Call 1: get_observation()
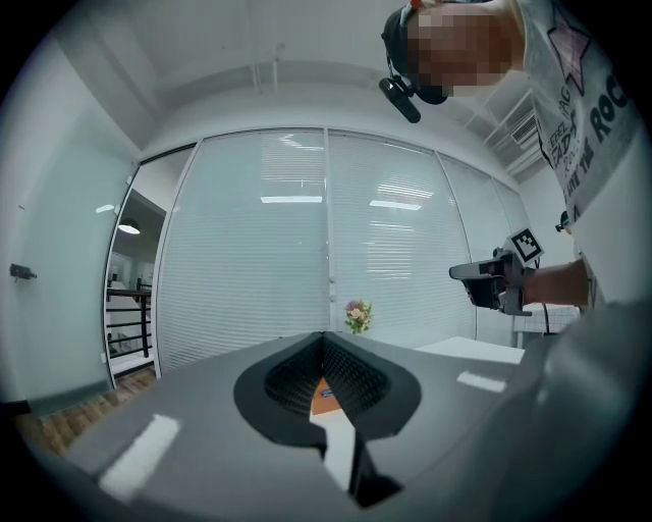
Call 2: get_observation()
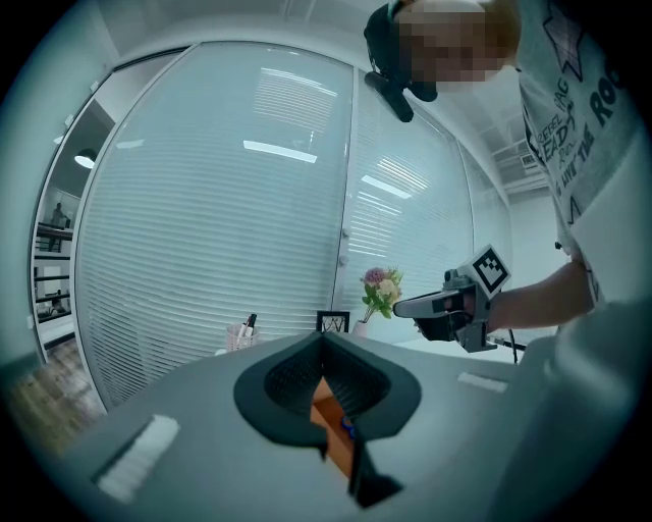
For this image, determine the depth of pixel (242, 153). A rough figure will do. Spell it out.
four hundred thirty millimetres

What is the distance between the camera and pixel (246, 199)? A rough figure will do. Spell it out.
four hundred forty millimetres

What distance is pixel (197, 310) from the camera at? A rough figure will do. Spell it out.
three hundred eighty-three millimetres

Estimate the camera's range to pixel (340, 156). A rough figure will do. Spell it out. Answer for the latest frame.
five hundred fifty-four millimetres

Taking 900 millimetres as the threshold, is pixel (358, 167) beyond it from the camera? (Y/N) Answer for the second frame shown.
N

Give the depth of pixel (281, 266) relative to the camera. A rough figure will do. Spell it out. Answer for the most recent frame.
four hundred seventy-six millimetres

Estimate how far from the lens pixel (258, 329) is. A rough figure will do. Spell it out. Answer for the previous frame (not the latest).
seven hundred twenty-seven millimetres

